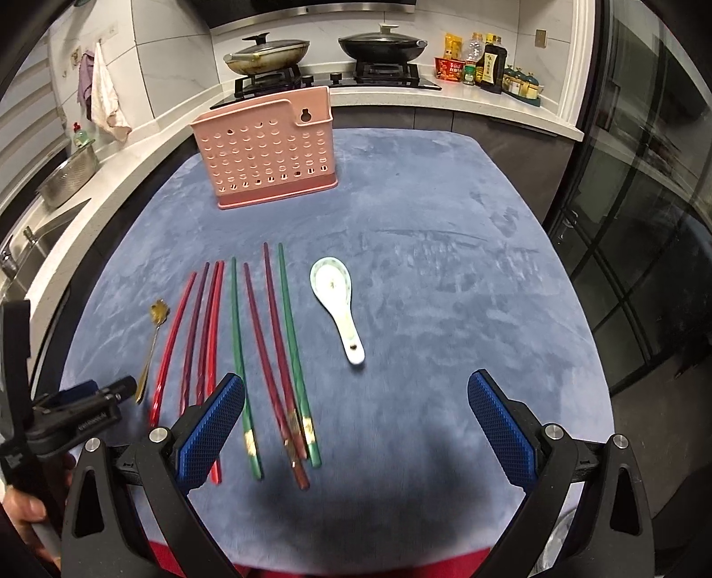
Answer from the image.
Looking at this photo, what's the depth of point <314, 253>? 302mm
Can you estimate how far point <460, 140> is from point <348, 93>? 345mm
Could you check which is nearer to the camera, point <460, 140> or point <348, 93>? point <460, 140>
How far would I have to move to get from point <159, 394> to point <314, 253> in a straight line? 226mm
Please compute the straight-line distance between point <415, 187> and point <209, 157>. 297mm
